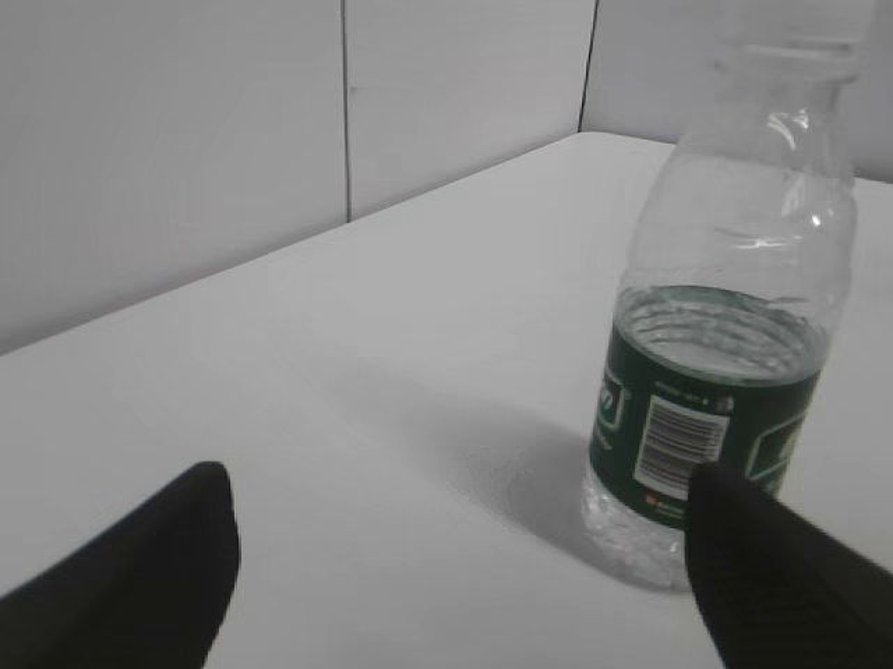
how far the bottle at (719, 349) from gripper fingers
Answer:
Approximately 11.2cm.
